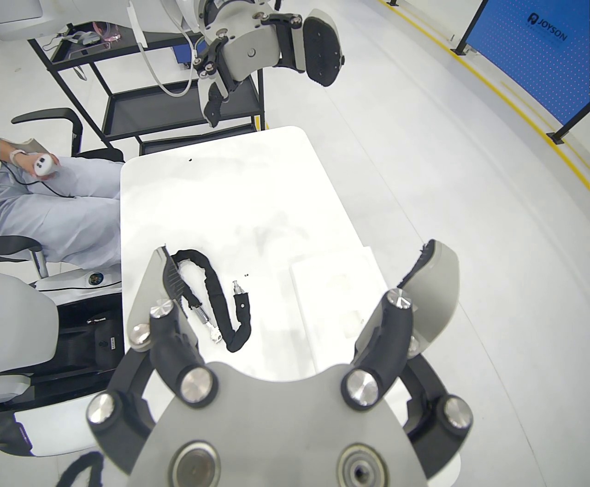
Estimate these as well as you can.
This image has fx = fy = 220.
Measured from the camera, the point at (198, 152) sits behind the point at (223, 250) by 13.4 cm.
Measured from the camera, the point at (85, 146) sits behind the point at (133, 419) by 145.9 cm.
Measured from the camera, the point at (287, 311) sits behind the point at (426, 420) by 44.1 cm.
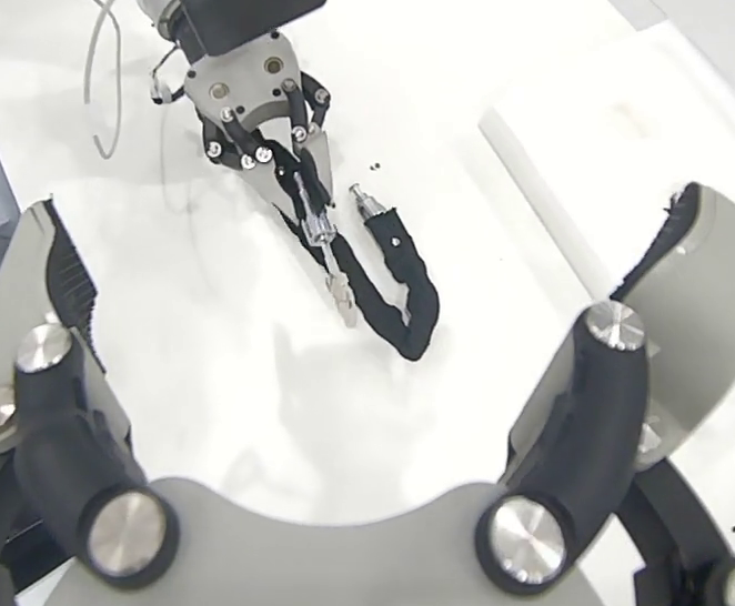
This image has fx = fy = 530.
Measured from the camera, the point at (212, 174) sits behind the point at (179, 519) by 39.4 cm.
